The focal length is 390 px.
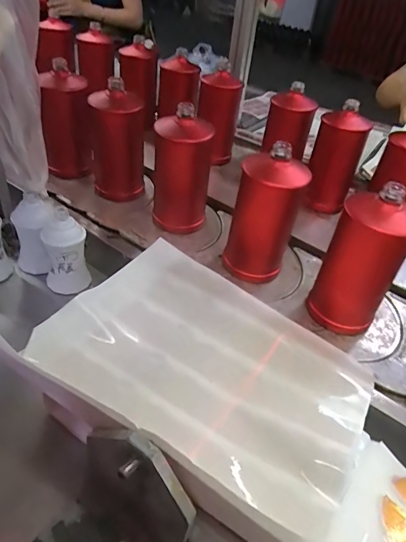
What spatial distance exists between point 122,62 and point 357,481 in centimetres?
95.8

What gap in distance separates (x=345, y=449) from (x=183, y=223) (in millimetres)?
410

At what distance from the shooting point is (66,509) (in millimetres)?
331

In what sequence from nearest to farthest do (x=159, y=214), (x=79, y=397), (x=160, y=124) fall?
(x=79, y=397) < (x=160, y=124) < (x=159, y=214)

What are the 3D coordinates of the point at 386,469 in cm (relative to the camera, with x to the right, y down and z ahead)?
(17.8, 19.1, 37.6)

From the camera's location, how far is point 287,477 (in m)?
0.329

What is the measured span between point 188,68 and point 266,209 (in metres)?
0.508

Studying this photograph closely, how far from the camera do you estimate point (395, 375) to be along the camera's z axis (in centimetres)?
47.5

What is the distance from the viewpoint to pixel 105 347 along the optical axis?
401mm

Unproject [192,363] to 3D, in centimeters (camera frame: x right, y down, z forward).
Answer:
(-1.1, 9.5, 40.1)

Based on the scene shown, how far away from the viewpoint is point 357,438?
353 mm

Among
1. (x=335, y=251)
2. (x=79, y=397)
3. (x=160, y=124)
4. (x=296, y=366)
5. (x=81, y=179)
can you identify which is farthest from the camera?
(x=81, y=179)

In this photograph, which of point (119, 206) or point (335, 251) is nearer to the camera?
point (335, 251)

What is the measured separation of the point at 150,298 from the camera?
1.507 feet

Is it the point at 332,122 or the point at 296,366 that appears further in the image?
the point at 332,122

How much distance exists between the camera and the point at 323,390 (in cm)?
39.1

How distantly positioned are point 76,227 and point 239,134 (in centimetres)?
58.5

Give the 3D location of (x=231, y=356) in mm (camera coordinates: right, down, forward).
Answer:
(30, 90, 414)

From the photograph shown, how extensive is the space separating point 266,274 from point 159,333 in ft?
0.715

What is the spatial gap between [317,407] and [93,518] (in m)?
0.221

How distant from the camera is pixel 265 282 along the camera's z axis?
57.5cm

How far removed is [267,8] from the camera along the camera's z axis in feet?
2.941

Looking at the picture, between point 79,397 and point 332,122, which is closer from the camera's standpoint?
point 79,397
